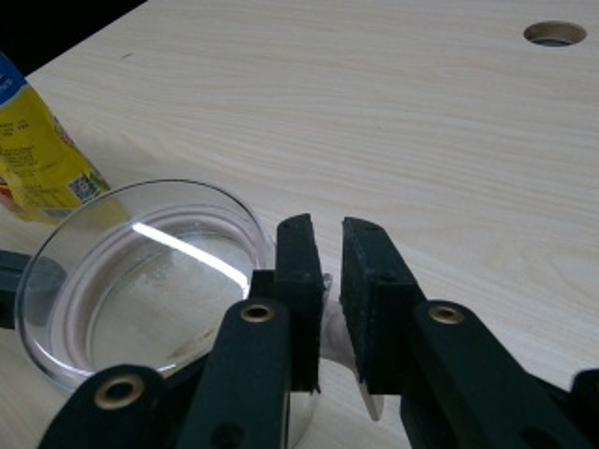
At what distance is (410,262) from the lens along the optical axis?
0.771ft

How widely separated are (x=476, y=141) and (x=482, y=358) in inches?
10.53

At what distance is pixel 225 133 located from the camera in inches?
13.73

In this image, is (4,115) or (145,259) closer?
(145,259)

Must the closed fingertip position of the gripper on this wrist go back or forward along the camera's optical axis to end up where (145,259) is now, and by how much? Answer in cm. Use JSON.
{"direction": "forward", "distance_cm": 3.0}

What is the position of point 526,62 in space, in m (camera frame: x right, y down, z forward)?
(0.194, -0.138, 0.350)

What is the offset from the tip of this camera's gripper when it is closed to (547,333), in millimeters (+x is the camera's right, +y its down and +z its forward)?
(114, 45, 85)

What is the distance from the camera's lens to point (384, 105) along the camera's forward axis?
34.0cm

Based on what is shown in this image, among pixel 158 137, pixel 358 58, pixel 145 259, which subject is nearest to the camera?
pixel 145 259

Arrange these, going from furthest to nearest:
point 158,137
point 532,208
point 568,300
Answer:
point 158,137, point 532,208, point 568,300

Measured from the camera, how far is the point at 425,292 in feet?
0.727

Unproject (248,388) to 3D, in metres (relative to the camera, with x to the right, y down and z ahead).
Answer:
(-0.007, 0.022, 0.054)

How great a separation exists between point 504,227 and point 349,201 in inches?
3.76

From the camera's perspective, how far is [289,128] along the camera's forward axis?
340 millimetres

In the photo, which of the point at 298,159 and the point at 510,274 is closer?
the point at 510,274

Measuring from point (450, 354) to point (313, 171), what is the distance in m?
0.247

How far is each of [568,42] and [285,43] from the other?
0.881 ft

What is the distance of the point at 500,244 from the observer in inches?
9.24

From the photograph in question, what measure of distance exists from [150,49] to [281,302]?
0.505m

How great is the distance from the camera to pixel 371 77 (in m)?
0.370

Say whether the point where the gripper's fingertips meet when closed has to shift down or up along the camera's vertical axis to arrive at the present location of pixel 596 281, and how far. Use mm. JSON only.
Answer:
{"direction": "down", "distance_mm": 21}

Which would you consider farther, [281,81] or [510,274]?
[281,81]

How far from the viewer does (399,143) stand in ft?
1.001

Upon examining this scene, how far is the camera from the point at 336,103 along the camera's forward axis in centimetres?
35.2

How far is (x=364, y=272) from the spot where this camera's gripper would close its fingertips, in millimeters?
32

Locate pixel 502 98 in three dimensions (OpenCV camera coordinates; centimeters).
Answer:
(16.0, -10.0, 32.2)

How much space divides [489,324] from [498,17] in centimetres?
34.2
